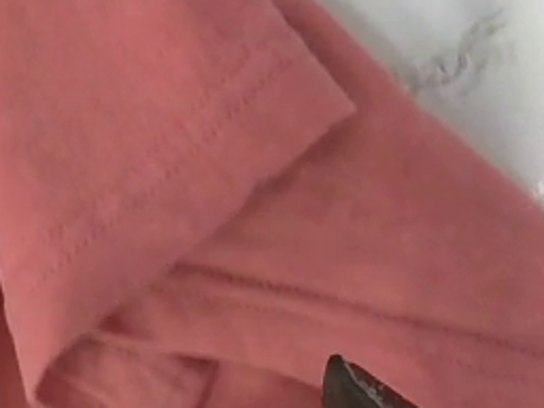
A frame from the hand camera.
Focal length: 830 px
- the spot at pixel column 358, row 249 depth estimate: 18cm
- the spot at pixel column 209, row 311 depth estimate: 19cm
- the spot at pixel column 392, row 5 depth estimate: 19cm
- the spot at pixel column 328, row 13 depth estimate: 18cm
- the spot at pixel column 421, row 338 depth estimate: 18cm
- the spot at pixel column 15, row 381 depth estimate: 19cm
